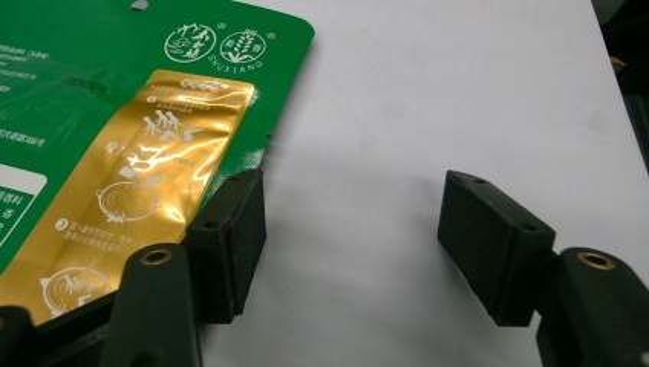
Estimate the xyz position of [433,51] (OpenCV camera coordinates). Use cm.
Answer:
(4.9, -5.9, 14.9)

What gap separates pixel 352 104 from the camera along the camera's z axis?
0.133m

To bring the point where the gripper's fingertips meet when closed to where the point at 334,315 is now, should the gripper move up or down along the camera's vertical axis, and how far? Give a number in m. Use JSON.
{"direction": "down", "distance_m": 0.031}

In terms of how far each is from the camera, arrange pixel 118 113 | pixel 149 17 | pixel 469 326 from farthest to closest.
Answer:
pixel 149 17, pixel 118 113, pixel 469 326

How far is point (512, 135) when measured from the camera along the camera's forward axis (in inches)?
4.96

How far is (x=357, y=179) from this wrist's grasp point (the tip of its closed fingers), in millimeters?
9

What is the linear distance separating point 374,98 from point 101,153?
0.099m

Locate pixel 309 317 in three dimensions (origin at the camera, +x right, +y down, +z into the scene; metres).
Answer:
(-0.004, 0.038, 0.094)

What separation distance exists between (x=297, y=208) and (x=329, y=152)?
0.99 inches

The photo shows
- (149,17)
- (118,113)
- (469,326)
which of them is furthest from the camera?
(149,17)

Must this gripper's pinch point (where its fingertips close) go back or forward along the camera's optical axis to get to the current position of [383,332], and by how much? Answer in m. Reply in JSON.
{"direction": "back", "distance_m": 0.020}

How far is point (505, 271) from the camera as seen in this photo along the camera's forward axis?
0.216 ft

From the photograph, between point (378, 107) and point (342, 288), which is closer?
point (342, 288)

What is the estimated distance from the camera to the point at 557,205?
11.2 centimetres

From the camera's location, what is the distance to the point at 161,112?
11.7cm

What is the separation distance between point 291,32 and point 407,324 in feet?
0.388

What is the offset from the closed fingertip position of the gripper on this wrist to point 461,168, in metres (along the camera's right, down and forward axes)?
(0.040, -0.012, 0.006)

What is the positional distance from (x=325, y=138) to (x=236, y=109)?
34 millimetres

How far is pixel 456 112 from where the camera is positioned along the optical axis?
0.132 metres

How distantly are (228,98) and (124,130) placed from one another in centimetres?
3.6

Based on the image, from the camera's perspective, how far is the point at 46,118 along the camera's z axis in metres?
0.114

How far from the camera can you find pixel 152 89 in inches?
4.86

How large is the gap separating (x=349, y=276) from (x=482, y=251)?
40 mm

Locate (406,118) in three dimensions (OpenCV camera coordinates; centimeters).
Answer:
(3.2, -2.5, 13.0)

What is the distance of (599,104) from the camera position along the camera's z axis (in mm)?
134

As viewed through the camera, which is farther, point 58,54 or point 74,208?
point 58,54

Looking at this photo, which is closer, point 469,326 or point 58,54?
point 469,326
